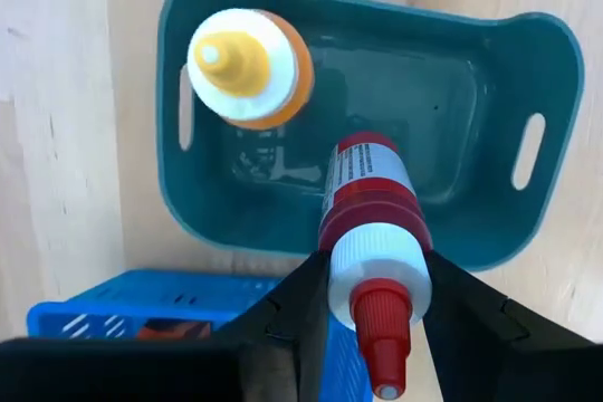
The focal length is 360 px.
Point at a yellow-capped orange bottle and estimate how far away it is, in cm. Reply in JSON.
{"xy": [250, 65], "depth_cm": 8.2}
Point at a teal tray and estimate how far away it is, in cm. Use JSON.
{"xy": [560, 101], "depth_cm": 14.3}
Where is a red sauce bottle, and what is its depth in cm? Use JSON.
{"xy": [369, 195], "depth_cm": 10.5}
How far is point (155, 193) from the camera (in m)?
0.196
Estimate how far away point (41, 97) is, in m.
0.178
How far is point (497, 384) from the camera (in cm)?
6.1
